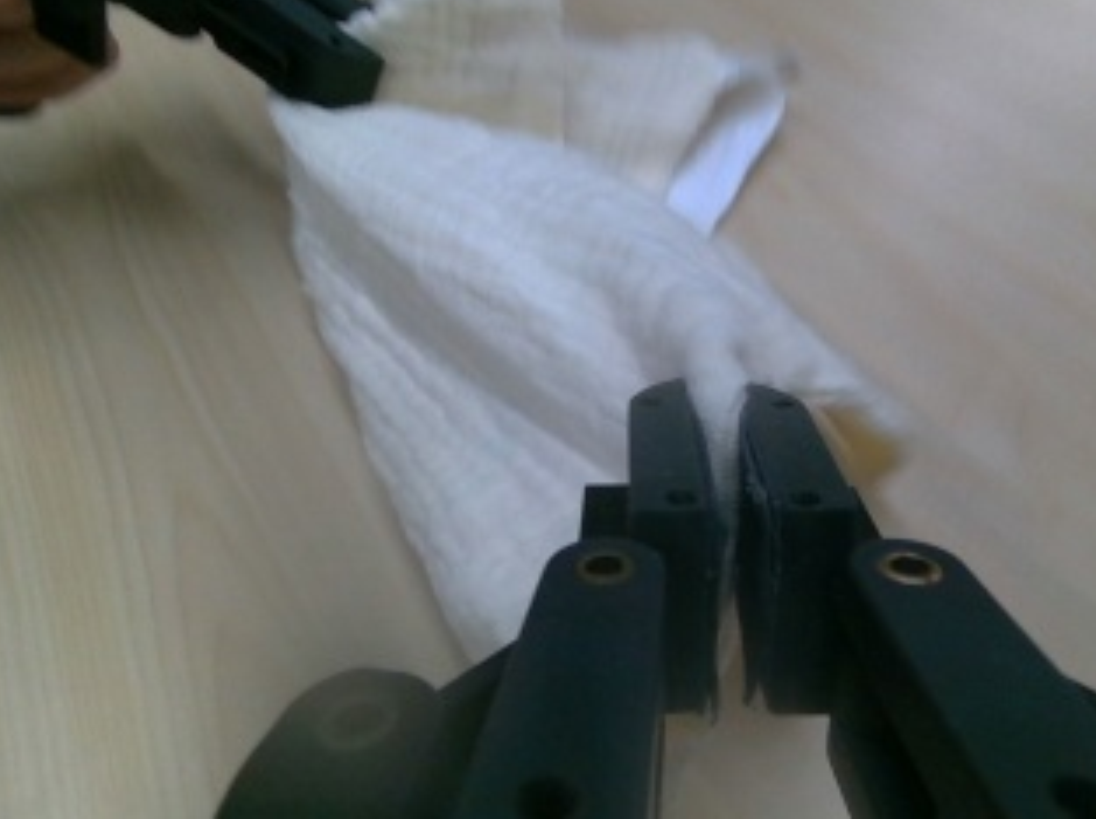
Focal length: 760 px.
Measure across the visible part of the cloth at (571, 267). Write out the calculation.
Physical size: about 12.1 cm
Opposite edges: (336, 360), (727, 206)
Size in pixels = sqrt((727 - 336)^2 + (360 - 206)^2) = 420 px
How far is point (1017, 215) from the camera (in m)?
0.220
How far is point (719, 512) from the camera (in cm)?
8.7
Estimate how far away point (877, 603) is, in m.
0.064
